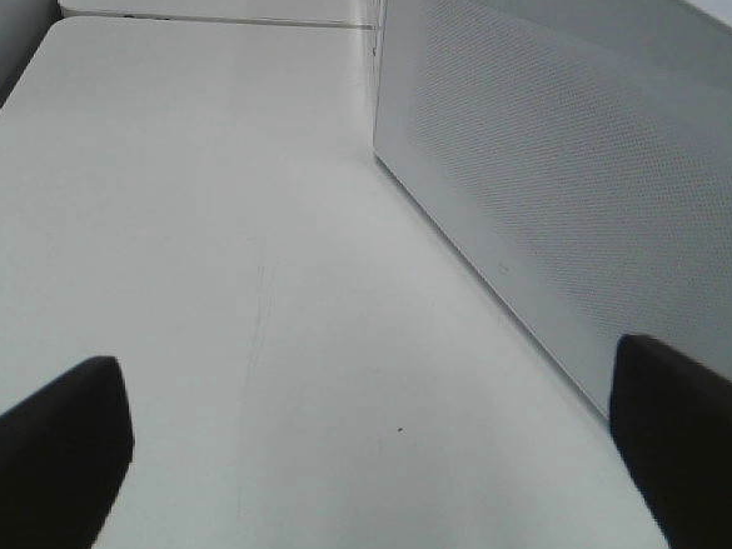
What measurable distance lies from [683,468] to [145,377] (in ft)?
1.170

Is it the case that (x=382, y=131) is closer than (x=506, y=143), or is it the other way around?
(x=506, y=143)

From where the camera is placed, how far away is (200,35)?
0.658m

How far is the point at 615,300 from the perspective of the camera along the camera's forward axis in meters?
0.345

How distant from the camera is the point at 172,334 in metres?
0.421

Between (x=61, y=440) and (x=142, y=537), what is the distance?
27.6 centimetres

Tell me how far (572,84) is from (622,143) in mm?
41

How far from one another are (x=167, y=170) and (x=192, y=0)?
0.294 m

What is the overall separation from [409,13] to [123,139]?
0.282 meters

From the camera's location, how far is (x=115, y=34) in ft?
2.135

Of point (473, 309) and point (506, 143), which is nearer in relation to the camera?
point (506, 143)

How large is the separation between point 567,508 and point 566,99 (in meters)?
0.229

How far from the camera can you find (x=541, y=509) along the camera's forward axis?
36.0cm

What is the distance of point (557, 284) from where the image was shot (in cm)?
38.5

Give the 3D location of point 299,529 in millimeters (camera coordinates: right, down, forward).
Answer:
(-36, 138, 347)

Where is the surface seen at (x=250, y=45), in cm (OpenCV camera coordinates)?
(-12.3, -24.4, 65.1)

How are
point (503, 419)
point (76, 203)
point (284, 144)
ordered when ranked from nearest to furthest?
point (503, 419)
point (76, 203)
point (284, 144)

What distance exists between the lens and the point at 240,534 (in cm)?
34.4

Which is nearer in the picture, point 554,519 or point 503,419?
point 554,519

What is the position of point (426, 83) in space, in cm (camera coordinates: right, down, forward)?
(4.2, -13.5, 43.0)

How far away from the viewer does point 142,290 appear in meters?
0.442

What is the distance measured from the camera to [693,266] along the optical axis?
0.290 m

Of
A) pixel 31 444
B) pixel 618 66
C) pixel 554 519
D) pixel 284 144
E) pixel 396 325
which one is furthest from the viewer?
pixel 284 144
